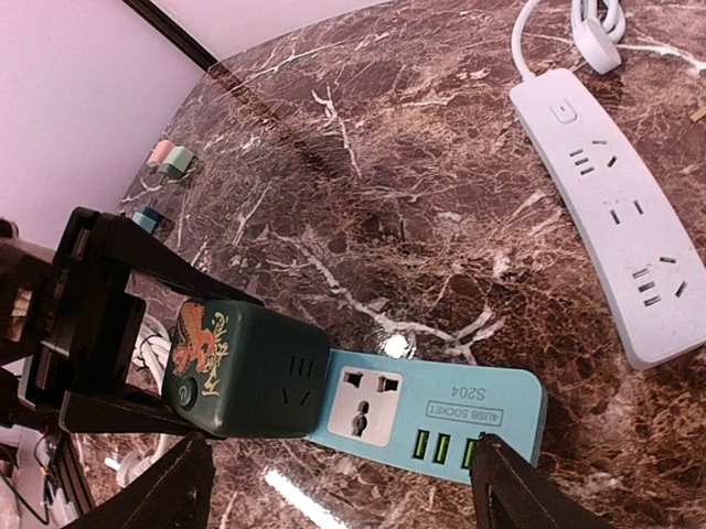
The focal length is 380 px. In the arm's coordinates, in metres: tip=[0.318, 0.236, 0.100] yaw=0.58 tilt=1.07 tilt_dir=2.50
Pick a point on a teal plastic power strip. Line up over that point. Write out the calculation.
Teal plastic power strip: pixel (415, 416)
Where the gripper would land: (425, 456)
Gap right in the picture ≈ -0.004 m
Gap up in the picture ≈ 0.018 m
Picture right, in the arm's axes = (cos(yaw), sin(yaw)) = (cos(0.58), sin(0.58)) = (0.836, 0.548)
Picture up, in the arm's axes = (-sin(yaw), cos(yaw)) = (-0.548, 0.836)
Move = gap right × picture right + gap up × picture up = -0.004 × (0.836, 0.548) + 0.018 × (-0.548, 0.836) = (-0.013, 0.013) m
Target = tip + move = (0.318, 0.236) + (-0.013, 0.013) = (0.305, 0.249) m
Distance to move = √((-0.013)² + 0.013²) = 0.018 m
Already lined up (within 0.02 m)? 0.018 < 0.02, so yes
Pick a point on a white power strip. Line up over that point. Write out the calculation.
White power strip: pixel (651, 269)
Where the gripper would land: (425, 456)
Gap right in the picture ≈ 0.108 m
Gap up in the picture ≈ 0.056 m
Picture right, in the arm's axes = (cos(yaw), sin(yaw)) = (cos(0.58), sin(0.58)) = (0.836, 0.548)
Picture up, in the arm's axes = (-sin(yaw), cos(yaw)) = (-0.548, 0.836)
Move = gap right × picture right + gap up × picture up = 0.108 × (0.836, 0.548) + 0.056 × (-0.548, 0.836) = (0.060, 0.106) m
Target = tip + move = (0.318, 0.236) + (0.060, 0.106) = (0.378, 0.342) m
Distance to move = √(0.060² + 0.106²) = 0.122 m
Already lined up (within 0.02 m)? 0.122 ≥ 0.02, so no
